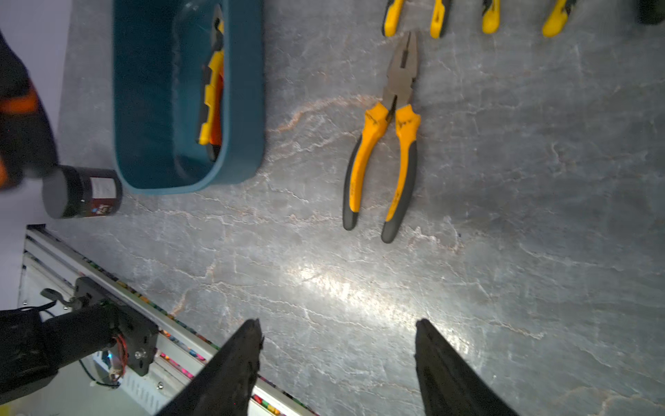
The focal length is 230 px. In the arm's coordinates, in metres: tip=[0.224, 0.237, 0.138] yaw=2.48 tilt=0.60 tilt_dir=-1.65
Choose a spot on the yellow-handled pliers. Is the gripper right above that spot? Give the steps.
Yellow-handled pliers: pixel (402, 70)
Where the gripper would land: (384, 266)
Error right in the image ≈ 0.019 m
Error up in the image ≈ 0.157 m
Image right, in the arm's axes = (cos(yaw), sin(yaw)) = (cos(2.48), sin(2.48)) = (-0.789, 0.614)
Image up, in the arm's axes = (-sin(yaw), cos(yaw)) = (-0.614, -0.789)
Move = error right × image right + error up × image up = 0.019 × (-0.789, 0.614) + 0.157 × (-0.614, -0.789) = (-0.111, -0.112) m
Target = tip + move = (0.224, 0.237) + (-0.111, -0.112) = (0.113, 0.125) m
Distance to move = √((-0.111)² + (-0.112)²) = 0.158 m
Lined up (within 0.02 m)? 0.158 ≥ 0.02, so no
